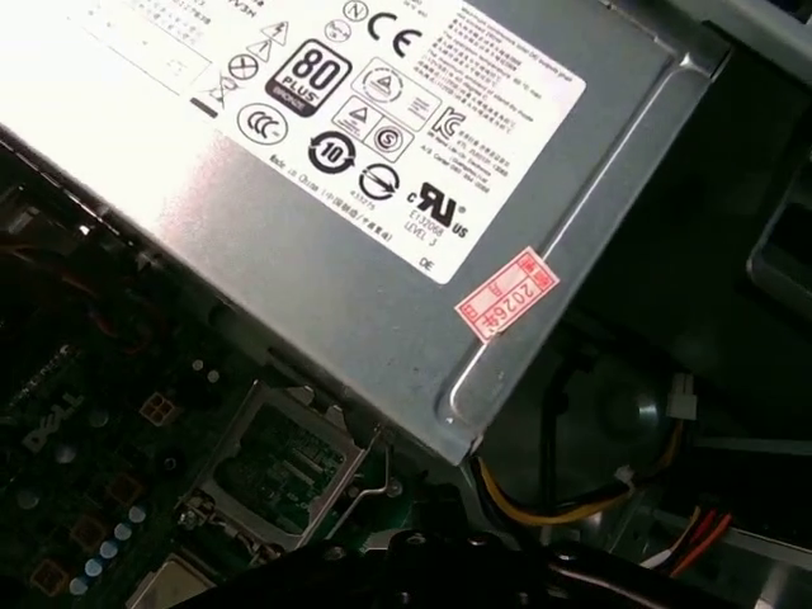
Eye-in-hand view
Measured end to end, the red sticker is approximately 0.015 m.
The range from the camera to the grey metal box near (362, 317) is 0.069 m.
The vector from the red sticker near (525, 279) to the grey metal box near (362, 317) has a length of 0.024 m.
Relative to the camera, the red sticker sits at a depth of 0.073 m.
